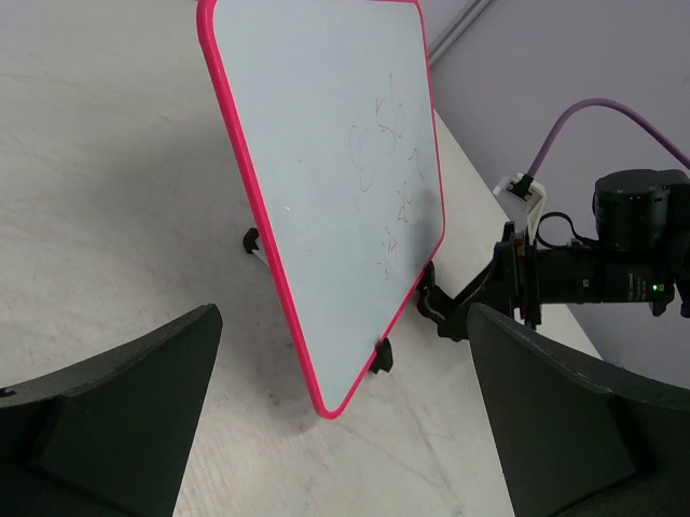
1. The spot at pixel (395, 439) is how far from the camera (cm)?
Depth: 36.4 centimeters.
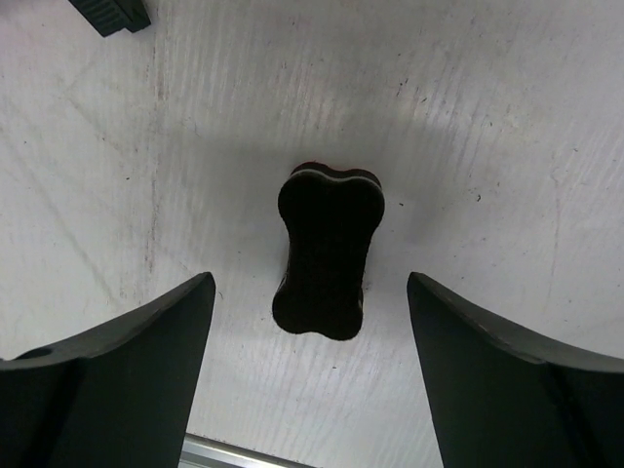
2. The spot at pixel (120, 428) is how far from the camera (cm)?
Depth: 8.0 centimeters.
